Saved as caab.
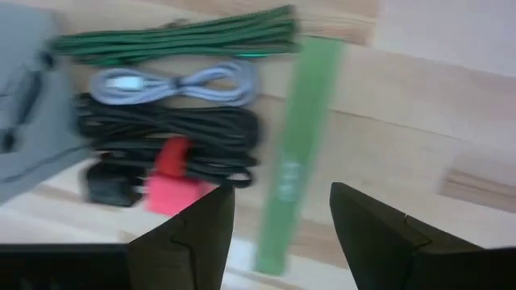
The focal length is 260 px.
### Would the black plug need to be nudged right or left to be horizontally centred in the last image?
Right.

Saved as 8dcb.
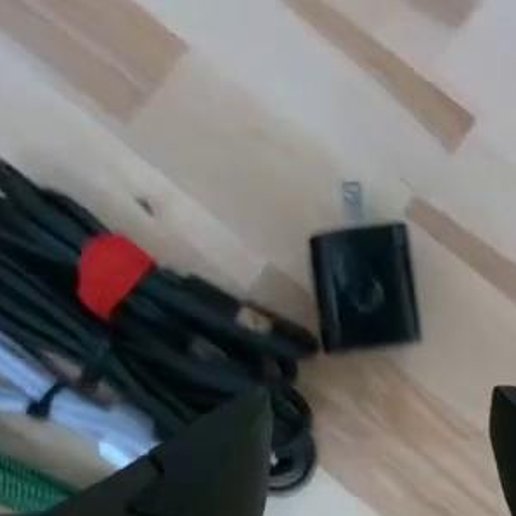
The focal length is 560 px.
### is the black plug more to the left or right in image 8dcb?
Right.

